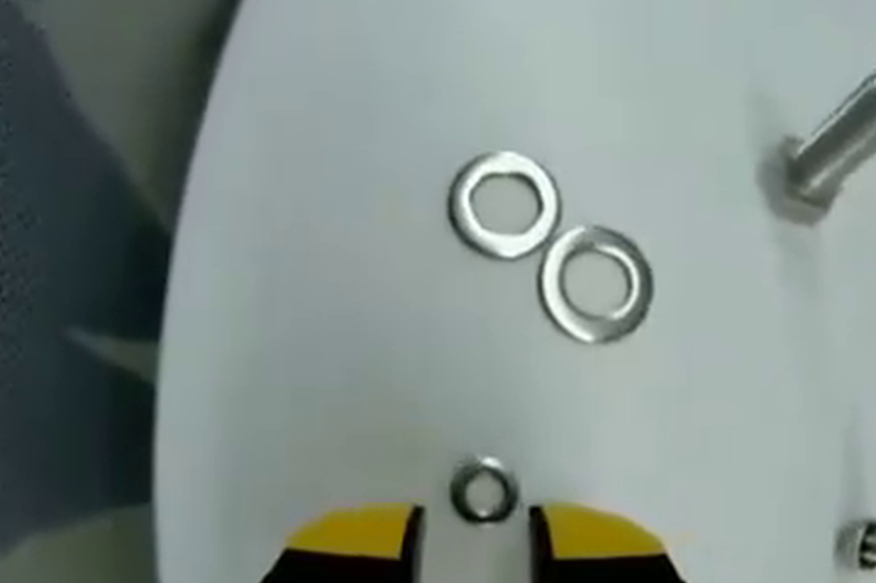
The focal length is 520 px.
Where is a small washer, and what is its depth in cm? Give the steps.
Position in the image: (503, 164)
Opposite edges: (465, 166), (541, 242)
Apparent size = sqrt((541 - 465)^2 + (242 - 166)^2) = 107 px
Physical size: about 3.4 cm
Depth = focal length * physical size / apparent size = 520 * 3.4 / 107 = 16.5 cm
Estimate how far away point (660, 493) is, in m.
0.131
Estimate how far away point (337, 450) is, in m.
0.135
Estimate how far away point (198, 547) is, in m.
0.125
